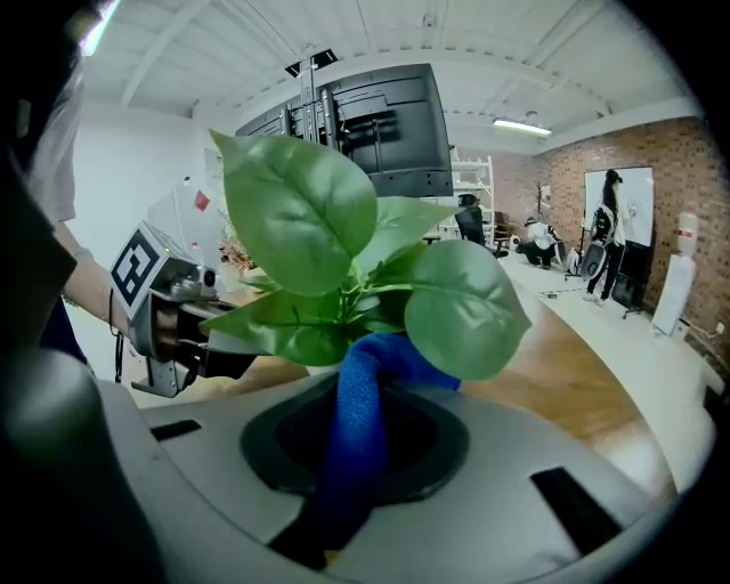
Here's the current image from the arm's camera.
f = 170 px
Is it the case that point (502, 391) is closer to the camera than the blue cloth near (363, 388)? no
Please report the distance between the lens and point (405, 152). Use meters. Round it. 0.58 meters
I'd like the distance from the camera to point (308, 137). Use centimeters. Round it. 57 centimeters
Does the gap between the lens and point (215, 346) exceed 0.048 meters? yes
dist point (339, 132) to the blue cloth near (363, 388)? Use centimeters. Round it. 82 centimeters
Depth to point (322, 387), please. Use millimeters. 84 millimeters
